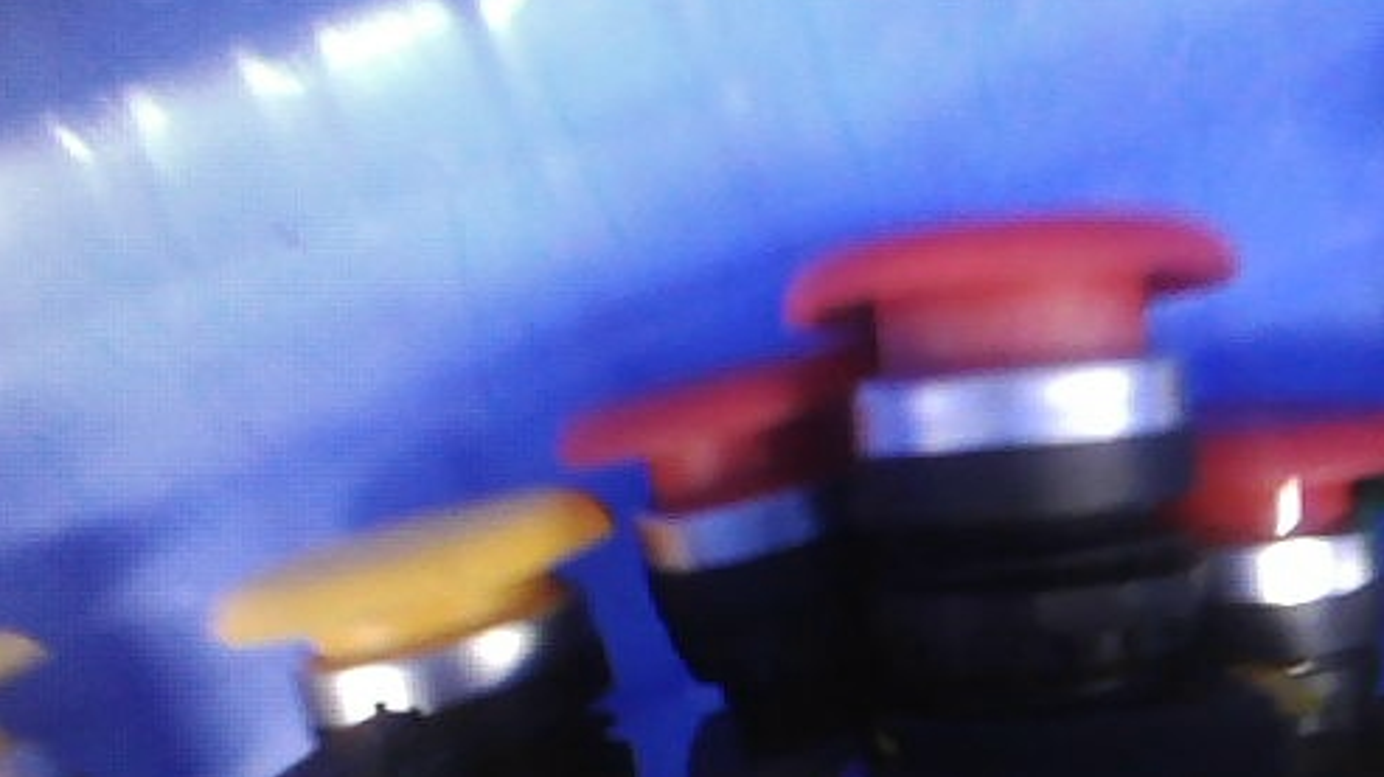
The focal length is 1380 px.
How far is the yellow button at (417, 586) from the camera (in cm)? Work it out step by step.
True span ≈ 1.1 cm
Opposite edges: (397, 526), (436, 644)
Apparent span = √((436 − 397)² + (644 − 526)²) = 124 px
Depth = focal length × true span / apparent span = 1380 × 1.1 / 124 = 12.2 cm
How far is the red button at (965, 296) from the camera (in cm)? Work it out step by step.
True span ≈ 3.7 cm
Opposite edges: (790, 312), (1232, 274)
Apparent span = √((1232 − 790)² + (312 − 274)²) = 444 px
Depth = focal length × true span / apparent span = 1380 × 3.7 / 444 = 11.5 cm
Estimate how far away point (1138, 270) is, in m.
0.108
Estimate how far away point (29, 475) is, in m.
0.150
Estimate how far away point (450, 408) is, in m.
0.153
